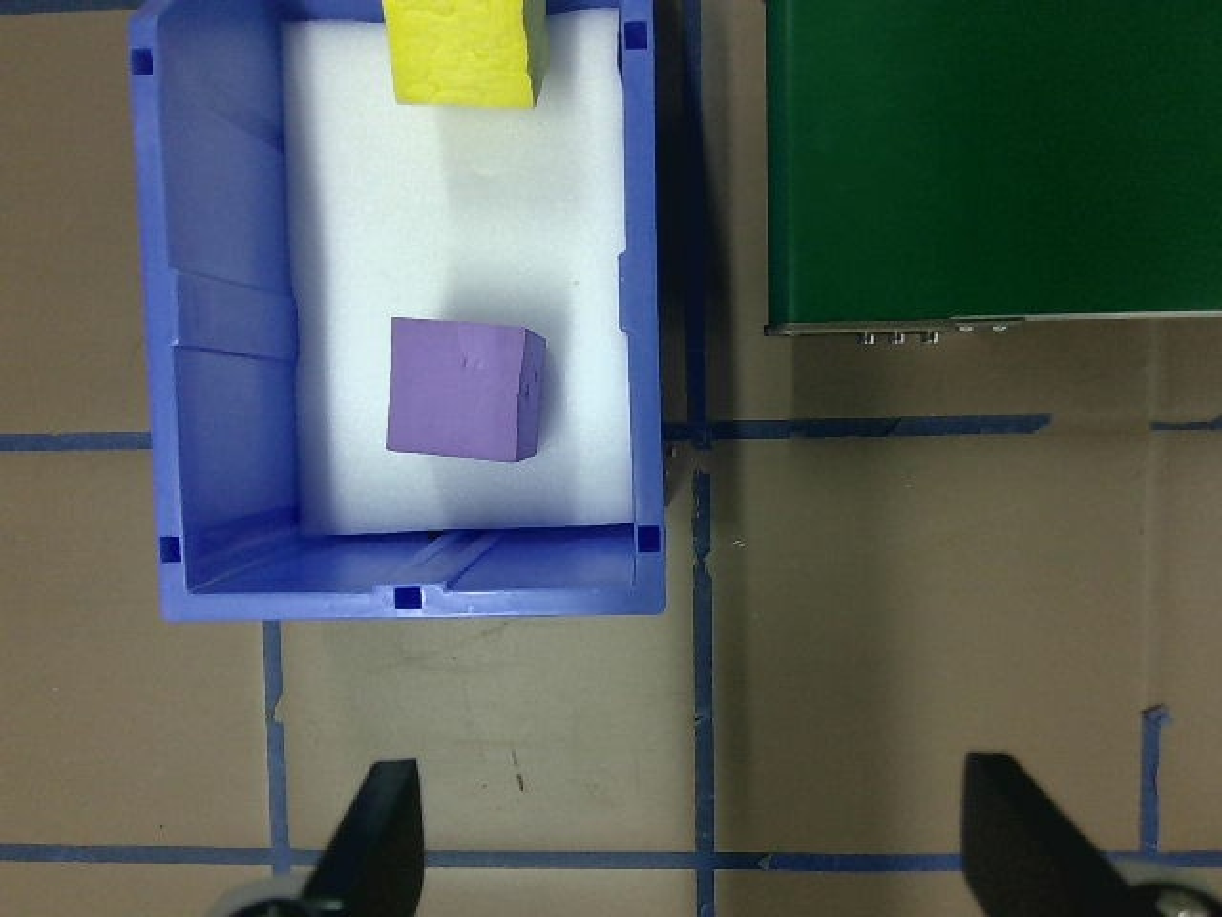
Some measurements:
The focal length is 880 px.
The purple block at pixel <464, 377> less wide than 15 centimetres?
yes

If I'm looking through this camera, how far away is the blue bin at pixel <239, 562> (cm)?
37.2

